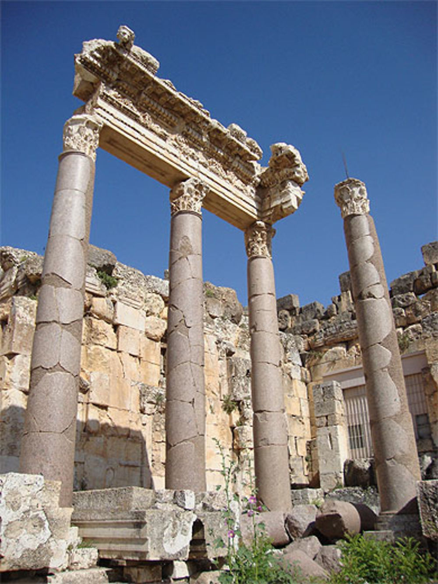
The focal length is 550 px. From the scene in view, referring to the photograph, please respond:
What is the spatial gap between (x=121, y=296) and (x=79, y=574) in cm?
890

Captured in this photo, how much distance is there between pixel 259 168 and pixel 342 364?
26.3 feet

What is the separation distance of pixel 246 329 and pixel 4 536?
13198mm

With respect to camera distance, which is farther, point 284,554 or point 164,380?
point 164,380

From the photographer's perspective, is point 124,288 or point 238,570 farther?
point 124,288

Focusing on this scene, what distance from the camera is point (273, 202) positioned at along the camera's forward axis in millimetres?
13719

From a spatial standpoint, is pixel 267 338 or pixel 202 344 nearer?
pixel 202 344

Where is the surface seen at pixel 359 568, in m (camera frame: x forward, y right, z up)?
(7.08, 1.81, -3.57)

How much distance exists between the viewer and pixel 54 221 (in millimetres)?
9281

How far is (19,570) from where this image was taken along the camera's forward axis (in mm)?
5184

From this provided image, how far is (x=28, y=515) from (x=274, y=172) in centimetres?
1046

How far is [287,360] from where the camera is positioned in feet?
63.1

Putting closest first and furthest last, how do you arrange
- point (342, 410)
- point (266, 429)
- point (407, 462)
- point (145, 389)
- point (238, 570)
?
1. point (238, 570)
2. point (407, 462)
3. point (266, 429)
4. point (145, 389)
5. point (342, 410)

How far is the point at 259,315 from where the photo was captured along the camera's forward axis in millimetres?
12805

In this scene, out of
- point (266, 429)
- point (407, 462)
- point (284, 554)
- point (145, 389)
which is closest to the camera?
point (284, 554)

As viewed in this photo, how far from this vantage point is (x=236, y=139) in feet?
43.5

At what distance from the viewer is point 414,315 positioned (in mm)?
17891

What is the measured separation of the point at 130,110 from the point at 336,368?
1152 cm

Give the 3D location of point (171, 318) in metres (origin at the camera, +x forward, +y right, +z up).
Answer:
(10.79, -0.92, -0.52)

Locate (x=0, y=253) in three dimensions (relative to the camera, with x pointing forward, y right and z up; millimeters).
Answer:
(13531, -5389, 939)

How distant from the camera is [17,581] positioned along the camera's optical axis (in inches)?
202

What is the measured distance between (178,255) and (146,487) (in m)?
5.65

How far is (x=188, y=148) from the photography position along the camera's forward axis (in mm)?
12328
